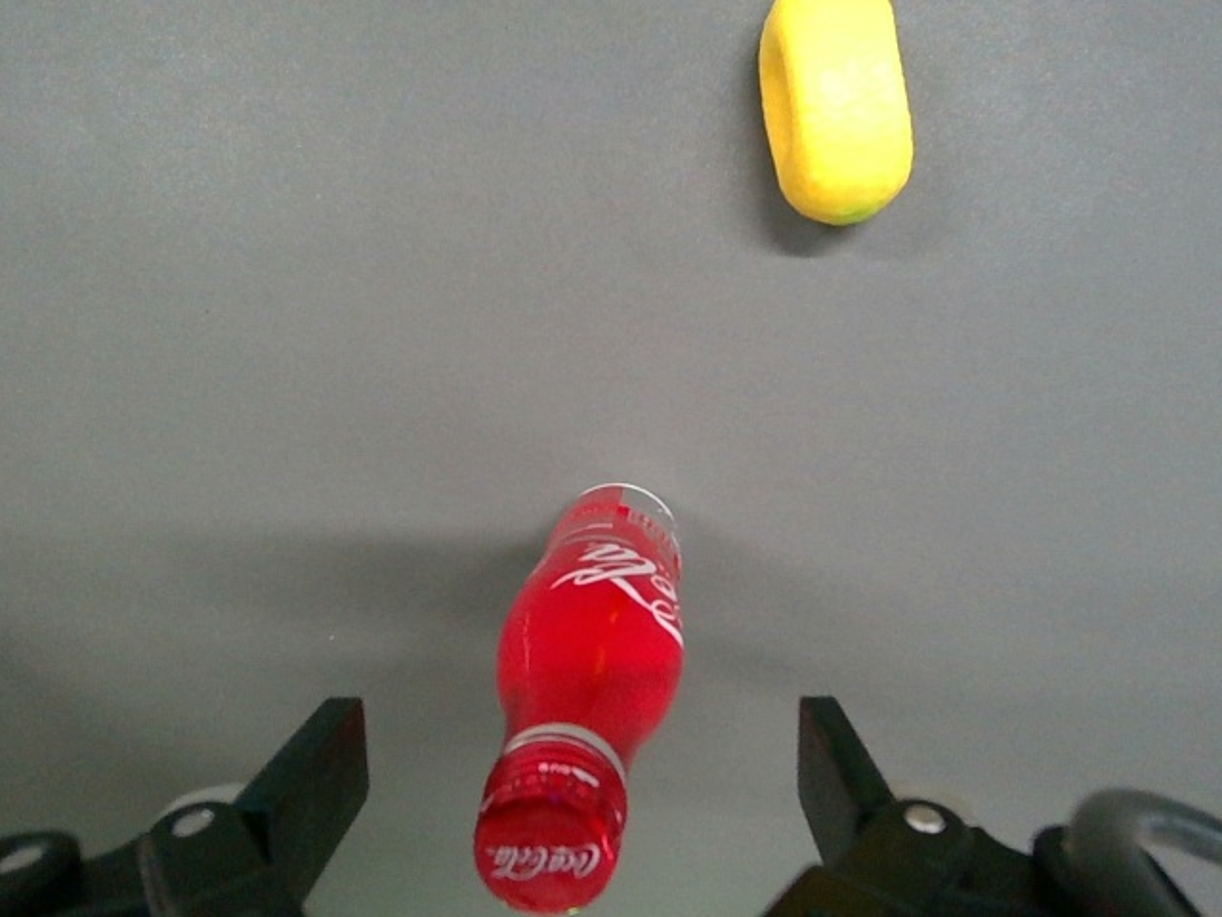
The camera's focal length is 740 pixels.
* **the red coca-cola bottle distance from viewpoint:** 17 centimetres
